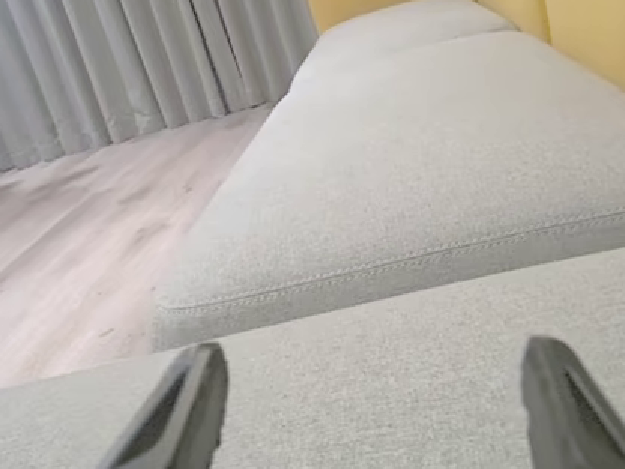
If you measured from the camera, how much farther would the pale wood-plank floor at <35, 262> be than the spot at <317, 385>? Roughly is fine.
1.9 metres
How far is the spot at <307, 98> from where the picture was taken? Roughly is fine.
1.3 metres
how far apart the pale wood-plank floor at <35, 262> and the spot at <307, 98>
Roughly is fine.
1.2 metres
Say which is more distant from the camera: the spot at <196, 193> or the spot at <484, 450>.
The spot at <196, 193>
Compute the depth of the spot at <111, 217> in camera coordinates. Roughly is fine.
2.5 metres
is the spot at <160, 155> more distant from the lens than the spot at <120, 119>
No
